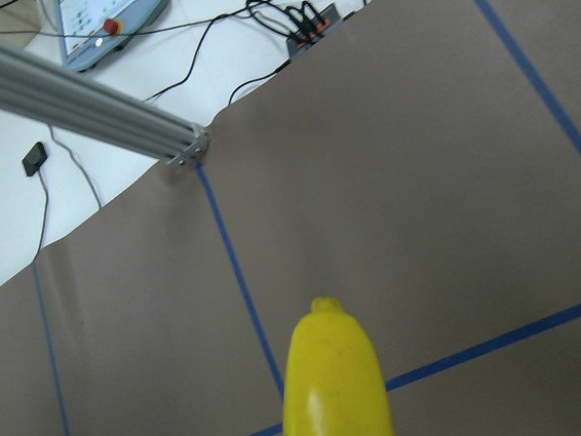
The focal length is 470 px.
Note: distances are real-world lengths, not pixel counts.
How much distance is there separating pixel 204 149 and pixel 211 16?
323 mm

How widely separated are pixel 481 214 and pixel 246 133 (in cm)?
32.6

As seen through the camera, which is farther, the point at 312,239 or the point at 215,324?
the point at 215,324

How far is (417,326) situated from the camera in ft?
1.594

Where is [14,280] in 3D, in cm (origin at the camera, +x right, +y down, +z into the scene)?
(-52.6, 12.0, 91.5)

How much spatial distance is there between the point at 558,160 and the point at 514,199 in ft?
0.170

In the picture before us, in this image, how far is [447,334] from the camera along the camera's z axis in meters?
0.468

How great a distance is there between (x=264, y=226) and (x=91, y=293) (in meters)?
0.357

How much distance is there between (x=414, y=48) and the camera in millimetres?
527

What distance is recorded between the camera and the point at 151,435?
0.669 metres

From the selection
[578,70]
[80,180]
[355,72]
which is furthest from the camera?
[80,180]

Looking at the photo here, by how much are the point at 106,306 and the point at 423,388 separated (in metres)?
0.513

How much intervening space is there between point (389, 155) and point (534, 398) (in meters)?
0.278

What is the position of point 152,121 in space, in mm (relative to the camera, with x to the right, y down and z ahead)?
(-171, -119, 590)

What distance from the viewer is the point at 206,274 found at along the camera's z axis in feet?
2.137

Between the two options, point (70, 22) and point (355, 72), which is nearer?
point (355, 72)

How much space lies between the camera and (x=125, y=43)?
0.982 m

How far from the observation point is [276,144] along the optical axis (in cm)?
61.5

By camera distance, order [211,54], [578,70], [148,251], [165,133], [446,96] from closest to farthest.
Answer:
[578,70], [446,96], [165,133], [148,251], [211,54]

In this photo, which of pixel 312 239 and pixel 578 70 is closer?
pixel 578 70

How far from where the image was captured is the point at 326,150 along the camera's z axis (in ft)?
1.878

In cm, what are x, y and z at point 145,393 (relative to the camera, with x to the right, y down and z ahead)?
(-20.9, 25.3, 68.6)

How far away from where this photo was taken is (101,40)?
39.45 inches
